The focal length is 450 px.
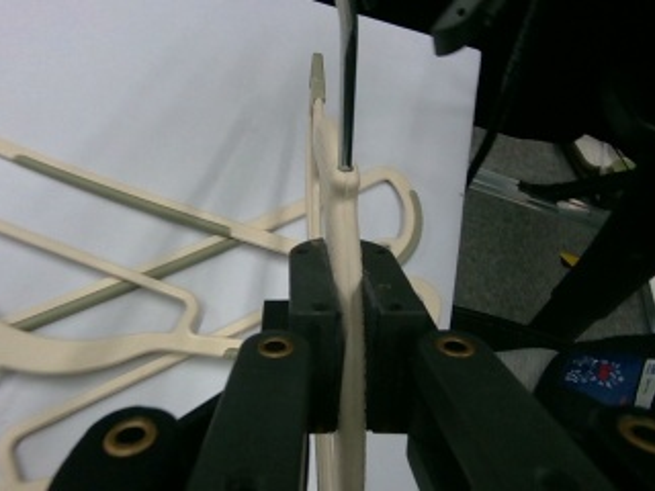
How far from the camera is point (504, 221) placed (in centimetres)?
128.6

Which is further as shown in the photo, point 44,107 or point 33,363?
point 44,107

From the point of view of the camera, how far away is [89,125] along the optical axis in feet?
0.996

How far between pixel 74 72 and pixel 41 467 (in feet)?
0.912

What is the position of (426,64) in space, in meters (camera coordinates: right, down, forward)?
(0.094, -0.173, 0.429)

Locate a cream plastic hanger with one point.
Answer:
(340, 219)

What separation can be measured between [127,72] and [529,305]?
43.16 inches

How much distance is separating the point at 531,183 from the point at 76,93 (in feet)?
4.224

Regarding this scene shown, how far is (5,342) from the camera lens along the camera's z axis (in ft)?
0.692

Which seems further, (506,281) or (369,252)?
(506,281)

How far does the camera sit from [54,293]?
0.775 feet

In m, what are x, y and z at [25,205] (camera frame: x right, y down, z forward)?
(-0.185, -0.024, 0.261)

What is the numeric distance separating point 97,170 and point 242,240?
110mm

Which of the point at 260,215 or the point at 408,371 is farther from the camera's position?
the point at 260,215

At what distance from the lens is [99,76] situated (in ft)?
1.087

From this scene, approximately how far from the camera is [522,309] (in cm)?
114.7

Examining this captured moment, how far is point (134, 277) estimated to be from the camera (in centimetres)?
24.7

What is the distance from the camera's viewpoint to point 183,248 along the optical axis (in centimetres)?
26.7
